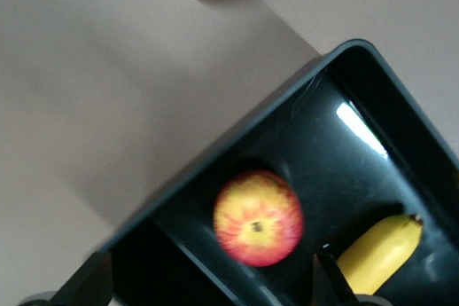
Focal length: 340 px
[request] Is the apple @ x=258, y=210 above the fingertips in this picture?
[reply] yes
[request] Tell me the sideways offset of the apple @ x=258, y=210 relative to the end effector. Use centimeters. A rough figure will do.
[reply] 3 cm to the right
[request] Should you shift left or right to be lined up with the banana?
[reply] right
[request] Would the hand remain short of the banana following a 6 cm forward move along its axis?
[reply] yes
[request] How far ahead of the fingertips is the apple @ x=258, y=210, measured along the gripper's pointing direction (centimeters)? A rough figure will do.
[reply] approximately 9 cm
